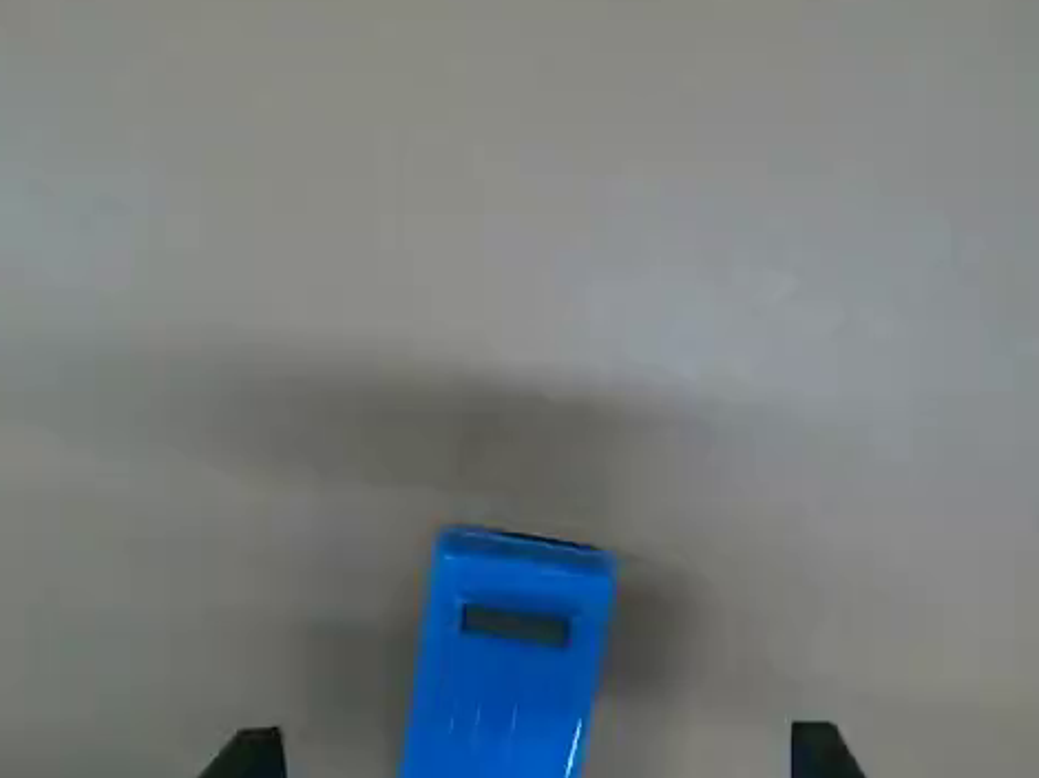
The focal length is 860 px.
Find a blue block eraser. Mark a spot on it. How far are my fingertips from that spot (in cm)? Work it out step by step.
Where the fingertips would meet: at (546, 730), depth ≈ 15.6 cm
Blue block eraser: at (518, 604), depth ≈ 23.7 cm
Ahead = object depth - fingertip depth = 23.7 - 15.6 = 8.1 cm
Right of the fingertips ≈ -1.2 cm
Down from the fingertips ≈ -0.6 cm
Total distance = sqrt(ahead^2 + right^2 + down^2) = sqrt(8.1^2 + (-1.2)^2 + (-0.6)^2) = 8.2 cm
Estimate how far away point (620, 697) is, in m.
0.272
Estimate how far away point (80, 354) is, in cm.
26.7
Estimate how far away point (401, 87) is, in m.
0.261
